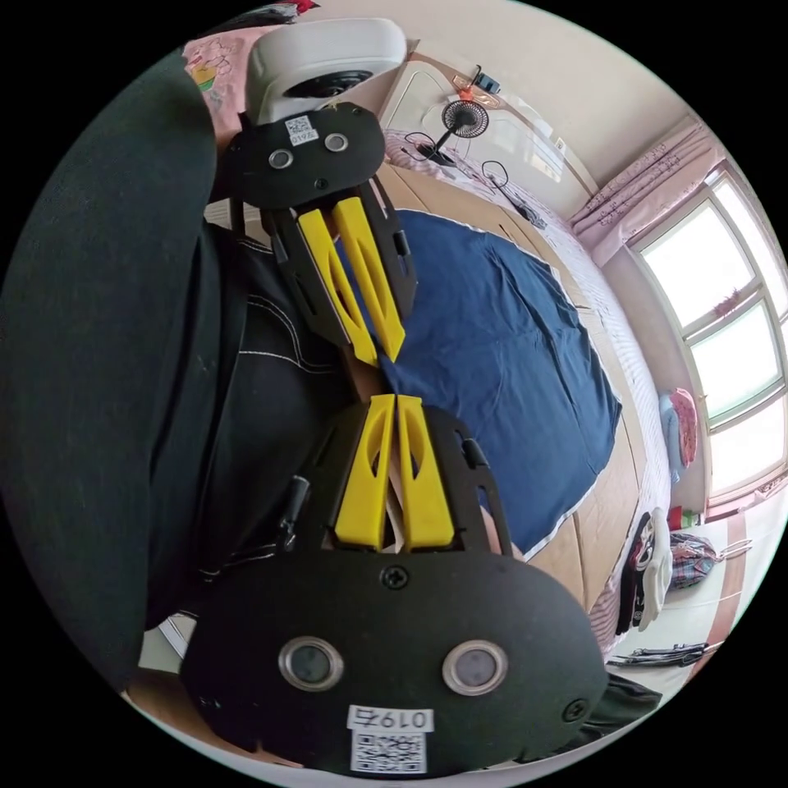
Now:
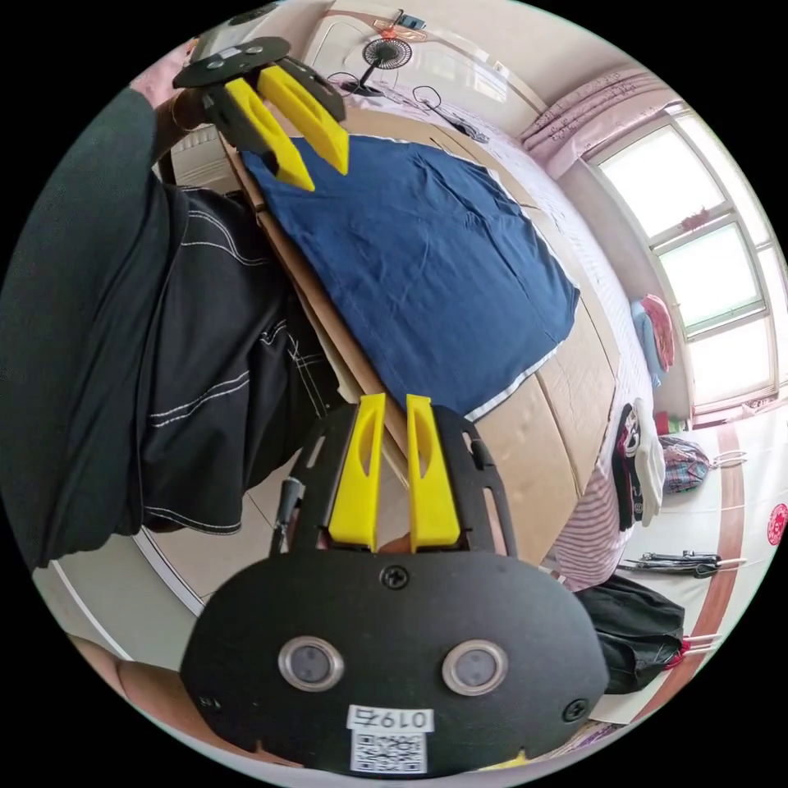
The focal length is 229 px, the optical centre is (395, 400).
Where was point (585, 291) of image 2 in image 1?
[625, 401]
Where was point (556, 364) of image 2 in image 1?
[591, 497]
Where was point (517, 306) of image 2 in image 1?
[569, 440]
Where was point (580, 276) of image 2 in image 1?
[620, 380]
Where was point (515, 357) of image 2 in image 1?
[560, 499]
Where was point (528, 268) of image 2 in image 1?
[582, 390]
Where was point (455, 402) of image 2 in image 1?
hidden
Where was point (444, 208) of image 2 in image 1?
[517, 325]
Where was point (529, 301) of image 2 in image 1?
[580, 431]
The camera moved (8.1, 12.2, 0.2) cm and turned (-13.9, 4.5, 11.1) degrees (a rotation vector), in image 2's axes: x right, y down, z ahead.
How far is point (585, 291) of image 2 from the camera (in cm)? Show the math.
Same point in image 1: (625, 401)
Lens distortion: too large to triangulate
Depth by eye ~ 78.3 cm
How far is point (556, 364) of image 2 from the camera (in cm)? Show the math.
Same point in image 1: (591, 497)
Lens distortion: too large to triangulate
Depth by eye ~ 50.5 cm
